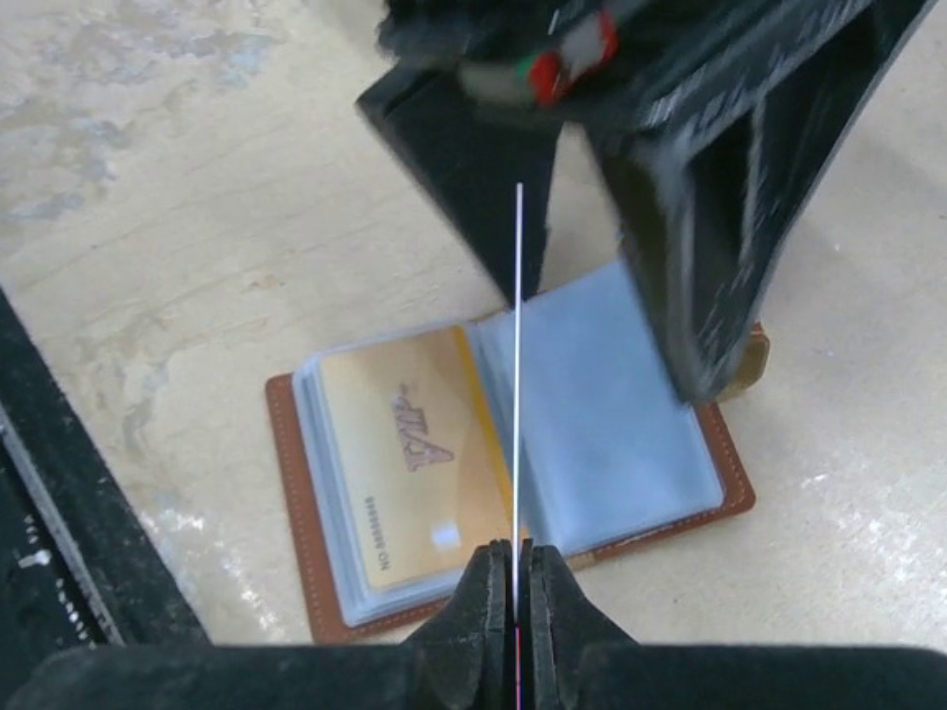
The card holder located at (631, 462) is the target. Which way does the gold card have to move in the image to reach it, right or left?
right
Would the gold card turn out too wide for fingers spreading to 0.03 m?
Yes.
